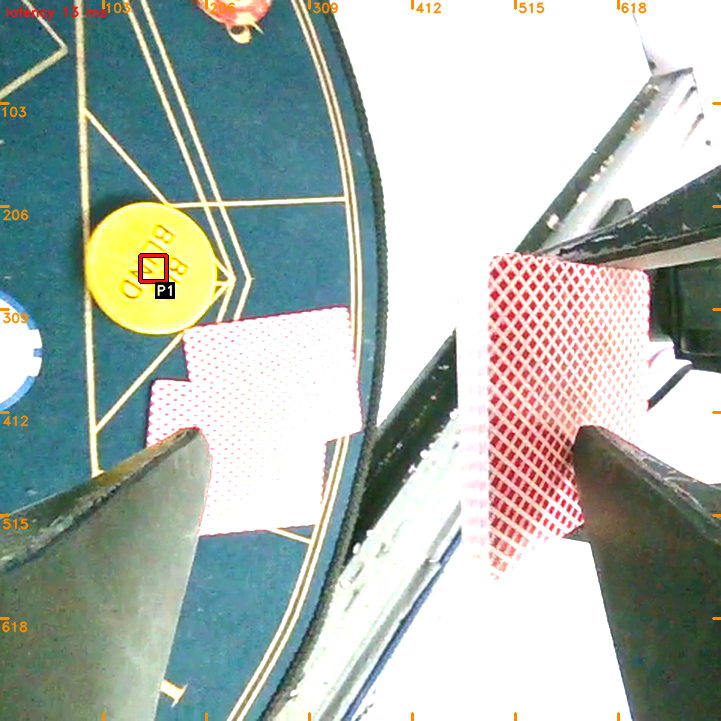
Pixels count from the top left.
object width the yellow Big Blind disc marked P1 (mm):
51
